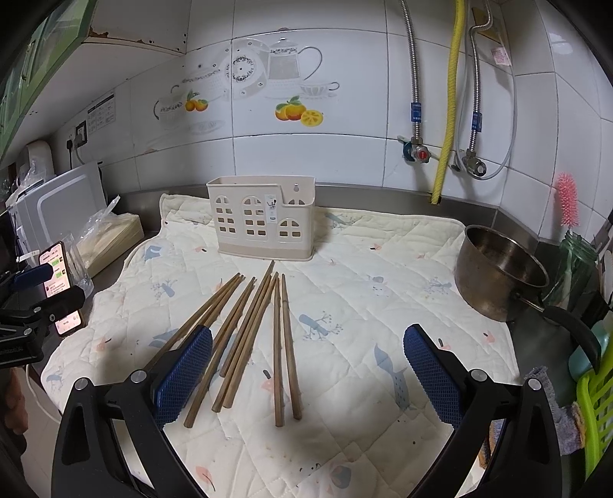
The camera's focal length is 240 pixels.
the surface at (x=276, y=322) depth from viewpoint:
299 mm
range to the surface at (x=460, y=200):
433 mm
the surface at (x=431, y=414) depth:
180 mm
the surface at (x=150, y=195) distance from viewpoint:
524 mm
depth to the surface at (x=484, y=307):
284 mm
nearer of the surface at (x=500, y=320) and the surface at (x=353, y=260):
the surface at (x=500, y=320)
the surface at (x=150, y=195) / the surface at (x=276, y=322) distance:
514 mm
